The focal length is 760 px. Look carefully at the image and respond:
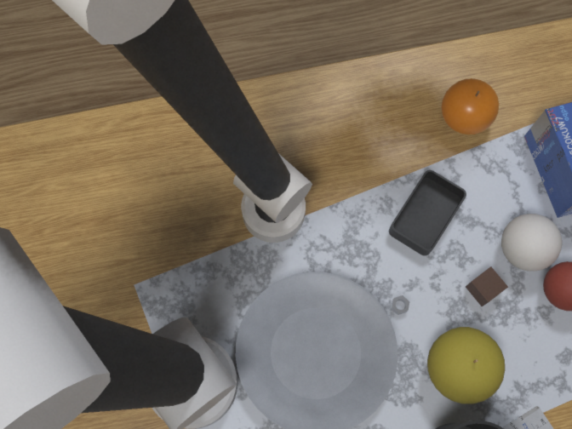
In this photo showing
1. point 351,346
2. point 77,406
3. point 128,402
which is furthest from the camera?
point 351,346

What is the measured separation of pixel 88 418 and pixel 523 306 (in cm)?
52.0

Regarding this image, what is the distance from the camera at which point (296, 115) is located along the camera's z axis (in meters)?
0.967

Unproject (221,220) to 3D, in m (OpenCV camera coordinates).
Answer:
(-0.078, 0.007, 0.927)

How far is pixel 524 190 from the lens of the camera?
93.8 centimetres

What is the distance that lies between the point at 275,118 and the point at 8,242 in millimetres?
647

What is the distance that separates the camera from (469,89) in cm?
91.0

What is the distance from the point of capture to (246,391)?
847 millimetres

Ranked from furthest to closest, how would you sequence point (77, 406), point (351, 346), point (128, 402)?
point (351, 346), point (128, 402), point (77, 406)

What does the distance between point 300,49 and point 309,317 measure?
0.979 metres

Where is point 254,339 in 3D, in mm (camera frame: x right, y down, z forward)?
(-36, 143, 871)

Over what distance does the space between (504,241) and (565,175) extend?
0.102 m

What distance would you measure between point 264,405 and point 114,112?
41.2 cm

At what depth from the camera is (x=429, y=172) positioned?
3.018ft

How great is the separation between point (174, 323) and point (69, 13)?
1.581 ft

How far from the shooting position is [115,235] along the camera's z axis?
92.0cm

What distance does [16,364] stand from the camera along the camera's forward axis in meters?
0.302

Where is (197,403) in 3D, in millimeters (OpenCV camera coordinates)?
(-83, 176, 708)

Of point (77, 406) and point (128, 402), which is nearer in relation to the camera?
point (77, 406)

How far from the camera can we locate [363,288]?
2.891 ft

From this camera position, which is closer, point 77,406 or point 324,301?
point 77,406

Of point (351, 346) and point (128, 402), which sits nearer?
point (128, 402)

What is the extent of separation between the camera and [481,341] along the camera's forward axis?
0.815m
